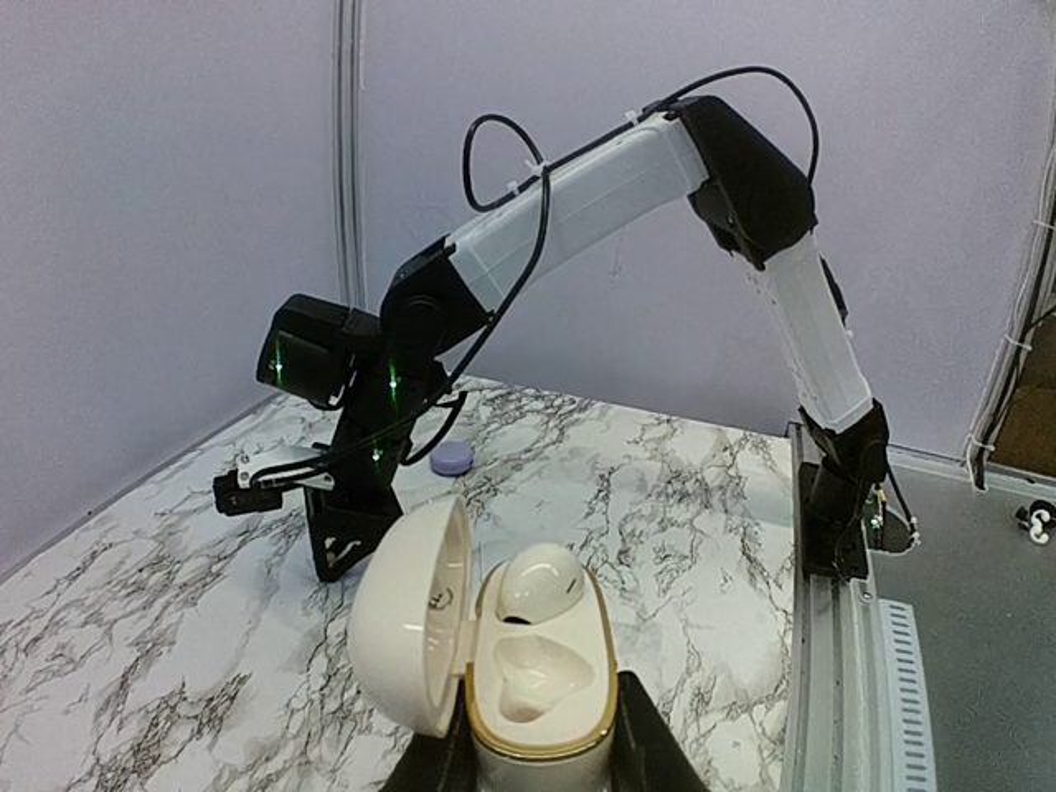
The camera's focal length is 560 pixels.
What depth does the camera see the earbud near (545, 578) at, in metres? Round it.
Close to 0.09 metres.

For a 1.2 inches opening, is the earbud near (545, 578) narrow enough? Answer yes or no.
yes

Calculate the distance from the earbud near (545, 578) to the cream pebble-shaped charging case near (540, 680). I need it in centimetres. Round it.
Best guess: 2 centimetres.

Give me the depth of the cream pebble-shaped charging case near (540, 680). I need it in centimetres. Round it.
The camera is 8 centimetres from the cream pebble-shaped charging case near (540, 680).

